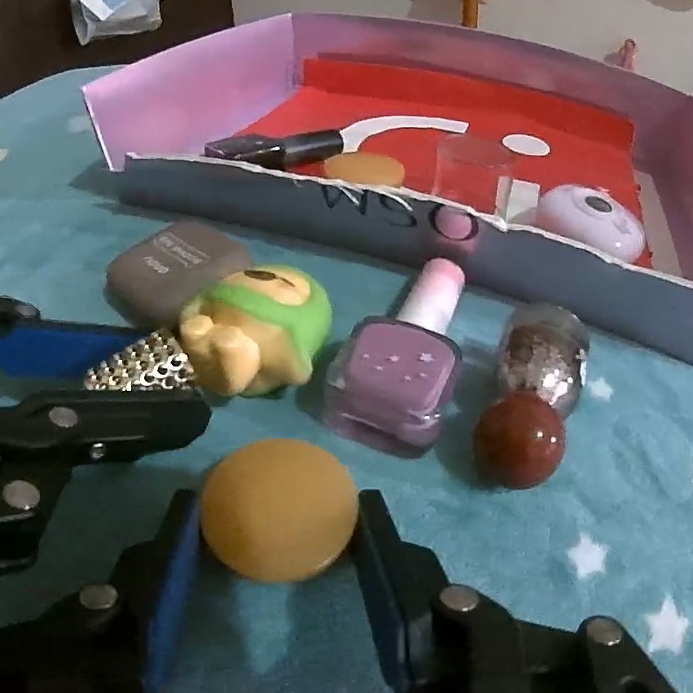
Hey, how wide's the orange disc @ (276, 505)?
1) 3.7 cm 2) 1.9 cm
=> 1
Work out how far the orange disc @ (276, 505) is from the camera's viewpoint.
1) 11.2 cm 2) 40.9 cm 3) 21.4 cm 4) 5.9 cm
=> 1
